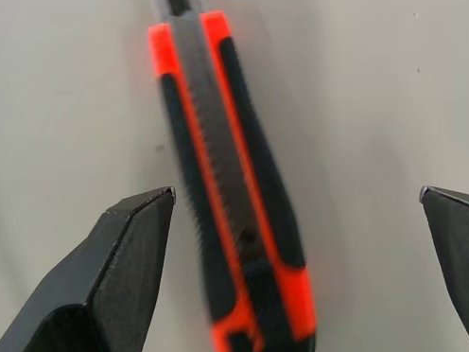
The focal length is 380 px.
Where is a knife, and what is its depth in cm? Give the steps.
Location: (231, 201)
Endpoints: (187, 191), (277, 172)
Size in pixels = √((277 − 187)² + (191 − 172)²) = 92 px
Physical size ≈ 2.9 cm
Distance from the camera = focal length × physical size ÷ size in pixels = 380 × 2.9 ÷ 92 = 12.0 cm
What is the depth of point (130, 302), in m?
0.072
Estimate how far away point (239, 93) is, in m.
0.122
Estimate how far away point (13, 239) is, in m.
0.120
